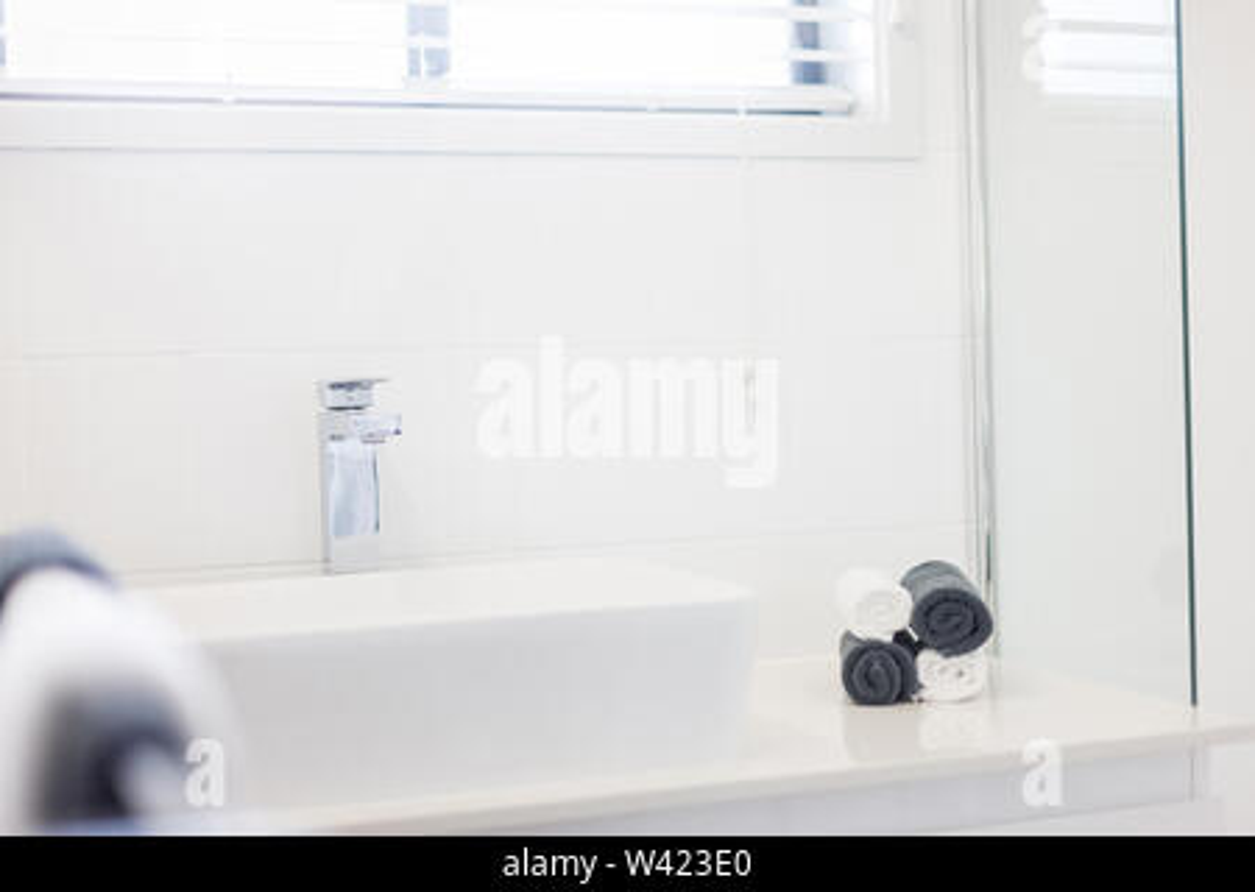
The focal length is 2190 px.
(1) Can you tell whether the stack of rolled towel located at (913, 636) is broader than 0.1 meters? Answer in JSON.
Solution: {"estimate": true}
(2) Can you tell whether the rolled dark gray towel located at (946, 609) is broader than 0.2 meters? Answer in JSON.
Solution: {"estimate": false}
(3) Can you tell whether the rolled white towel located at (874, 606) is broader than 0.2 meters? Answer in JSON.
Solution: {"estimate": false}
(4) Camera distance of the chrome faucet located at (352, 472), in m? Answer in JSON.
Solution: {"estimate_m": 2.54}
